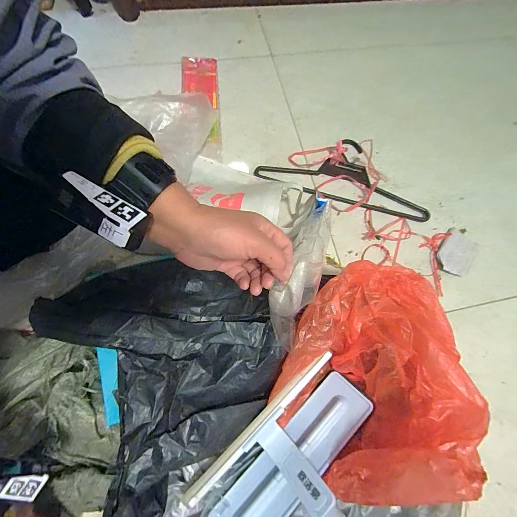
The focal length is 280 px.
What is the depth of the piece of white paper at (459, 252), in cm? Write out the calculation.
Opposite edges: (463, 230), (445, 272)
True span ≈ 10.1 cm
Span in the image = √((463 − 445)² + (272 − 230)²) = 46 px
Distance = focal length × true span ÷ span in the image = 280 × 10.1 ÷ 46 = 61.5 cm
